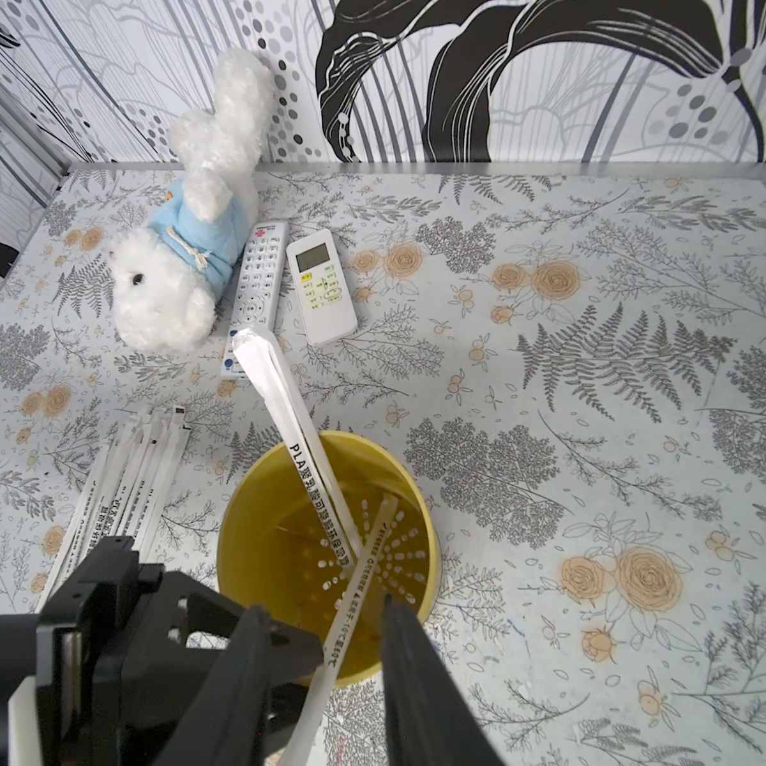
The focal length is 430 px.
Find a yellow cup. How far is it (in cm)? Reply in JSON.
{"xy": [258, 560], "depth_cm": 25.9}
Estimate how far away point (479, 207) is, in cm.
44.9
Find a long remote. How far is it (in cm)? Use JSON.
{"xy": [262, 264], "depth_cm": 47.7}
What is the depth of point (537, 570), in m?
0.32
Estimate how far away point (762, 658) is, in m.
0.27
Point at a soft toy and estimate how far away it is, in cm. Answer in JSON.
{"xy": [173, 262], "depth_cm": 42.5}
